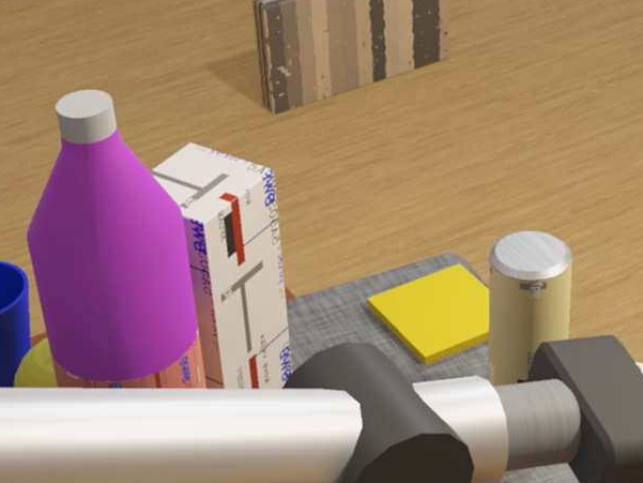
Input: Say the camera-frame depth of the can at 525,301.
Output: 37.0 inches
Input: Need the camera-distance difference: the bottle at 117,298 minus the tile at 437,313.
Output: -12.1 inches
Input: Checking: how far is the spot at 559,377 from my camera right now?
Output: 33.9 inches
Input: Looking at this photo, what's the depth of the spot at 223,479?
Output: 28.3 inches
